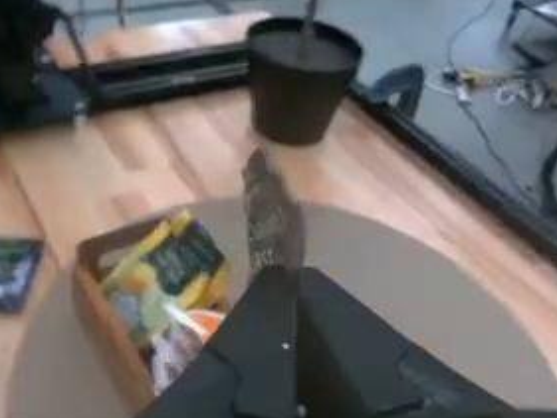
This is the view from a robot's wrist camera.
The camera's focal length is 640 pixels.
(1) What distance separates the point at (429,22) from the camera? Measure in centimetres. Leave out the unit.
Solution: 325.2
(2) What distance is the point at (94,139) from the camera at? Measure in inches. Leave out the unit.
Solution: 24.5
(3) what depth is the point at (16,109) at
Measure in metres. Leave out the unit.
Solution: 0.604
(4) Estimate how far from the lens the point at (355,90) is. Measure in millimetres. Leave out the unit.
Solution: 744
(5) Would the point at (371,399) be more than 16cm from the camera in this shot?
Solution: no
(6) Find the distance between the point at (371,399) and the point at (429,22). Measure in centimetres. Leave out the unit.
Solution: 340.9
